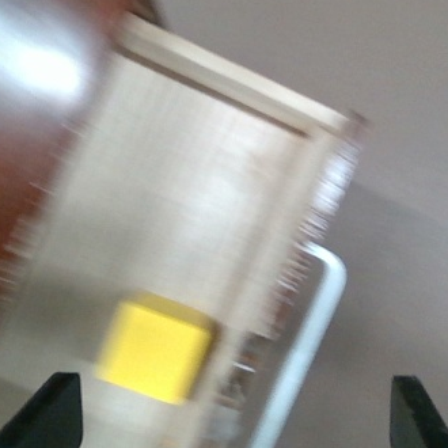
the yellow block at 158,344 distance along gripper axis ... 0.14 meters
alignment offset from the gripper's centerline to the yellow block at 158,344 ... Left: 0.06 meters and down: 0.03 meters
